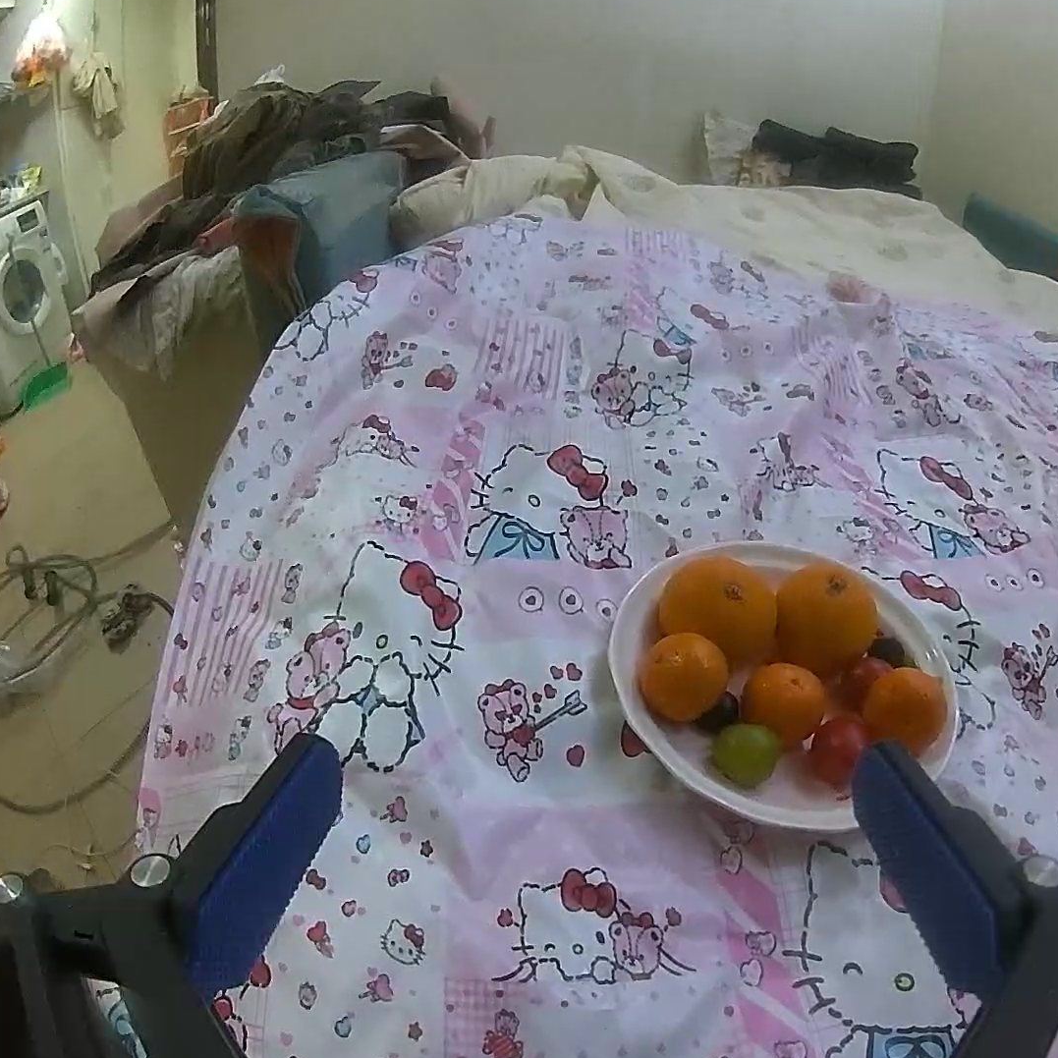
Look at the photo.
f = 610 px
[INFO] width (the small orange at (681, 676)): 1.7 inches
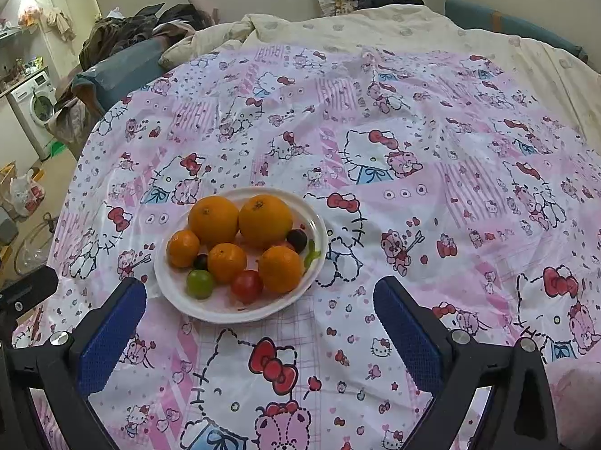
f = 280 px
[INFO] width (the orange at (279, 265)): 1.8 inches
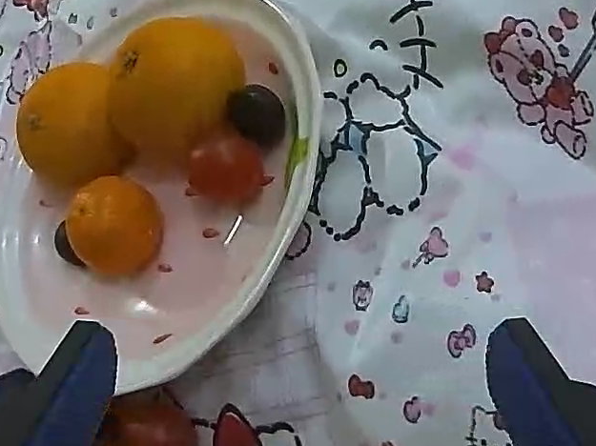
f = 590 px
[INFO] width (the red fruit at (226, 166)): 1.2 inches
